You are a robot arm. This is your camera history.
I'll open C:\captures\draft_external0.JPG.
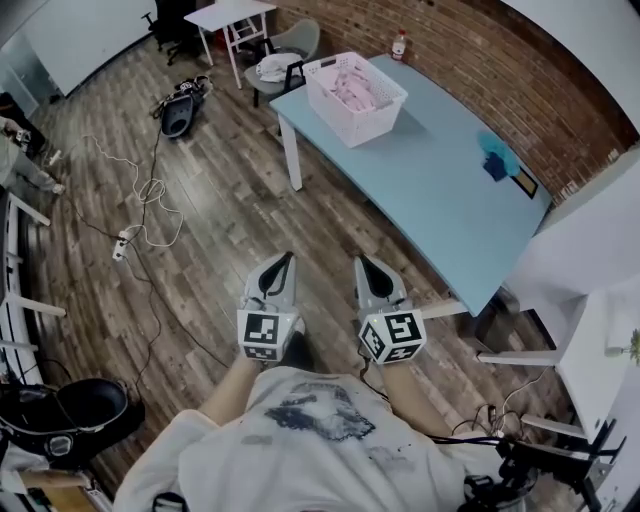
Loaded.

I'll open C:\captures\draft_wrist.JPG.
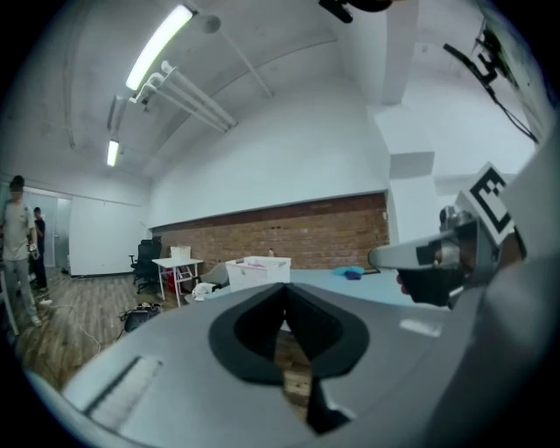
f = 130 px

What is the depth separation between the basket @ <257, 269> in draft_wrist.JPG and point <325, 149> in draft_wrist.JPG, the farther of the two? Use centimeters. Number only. 51.4
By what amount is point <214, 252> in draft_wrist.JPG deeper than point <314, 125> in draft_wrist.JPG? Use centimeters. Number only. 60.0
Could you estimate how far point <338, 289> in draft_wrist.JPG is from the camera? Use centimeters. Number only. 74.7
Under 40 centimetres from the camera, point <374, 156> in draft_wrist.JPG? No
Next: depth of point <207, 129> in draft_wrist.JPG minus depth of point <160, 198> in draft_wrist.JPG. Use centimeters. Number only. -64.2
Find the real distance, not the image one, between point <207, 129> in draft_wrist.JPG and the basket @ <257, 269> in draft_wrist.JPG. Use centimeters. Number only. 270.9
